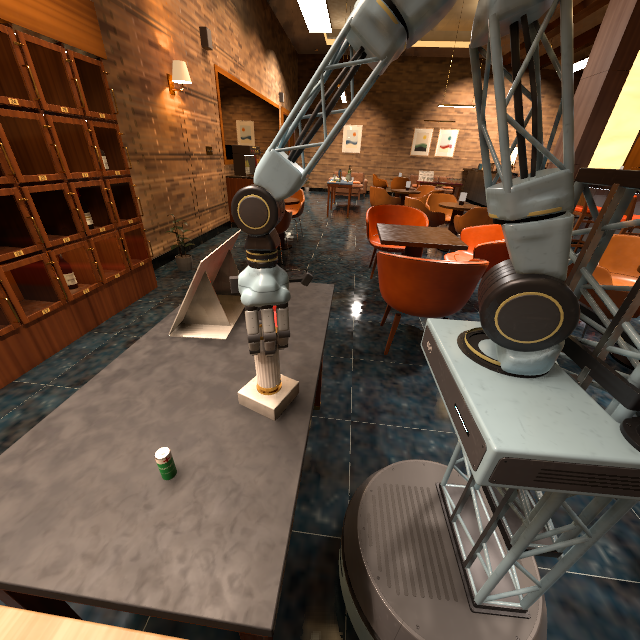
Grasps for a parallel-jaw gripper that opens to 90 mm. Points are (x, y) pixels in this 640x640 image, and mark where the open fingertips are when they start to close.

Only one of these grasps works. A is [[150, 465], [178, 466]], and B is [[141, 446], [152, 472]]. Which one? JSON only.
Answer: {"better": "A", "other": "slips"}

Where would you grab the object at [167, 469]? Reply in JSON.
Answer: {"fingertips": [[152, 470], [179, 456]]}

